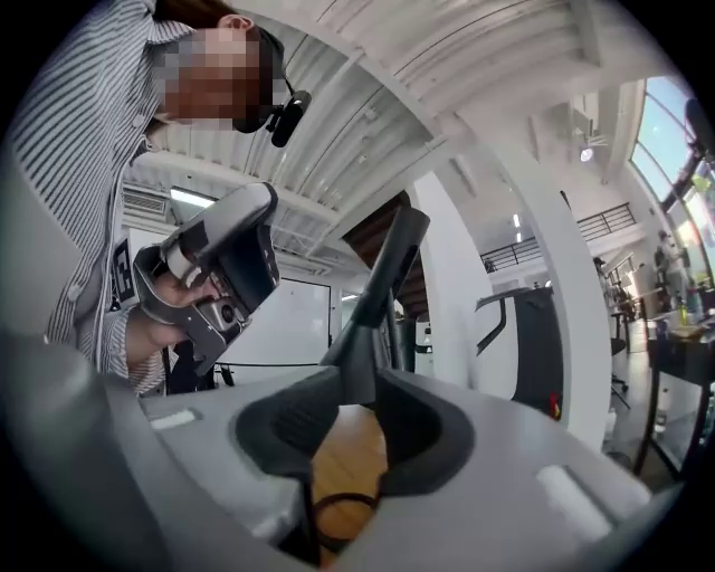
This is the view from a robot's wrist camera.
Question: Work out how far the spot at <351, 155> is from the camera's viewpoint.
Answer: 1.53 metres

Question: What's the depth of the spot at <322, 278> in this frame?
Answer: 4.15 metres

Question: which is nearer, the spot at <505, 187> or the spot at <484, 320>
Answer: The spot at <484, 320>

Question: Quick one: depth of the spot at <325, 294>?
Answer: 1.97 metres

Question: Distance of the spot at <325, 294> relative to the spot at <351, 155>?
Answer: 1.57 metres

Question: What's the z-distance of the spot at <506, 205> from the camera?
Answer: 4.37 metres

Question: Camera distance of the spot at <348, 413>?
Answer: 0.69 metres

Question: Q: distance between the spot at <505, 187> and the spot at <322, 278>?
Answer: 6.20 metres

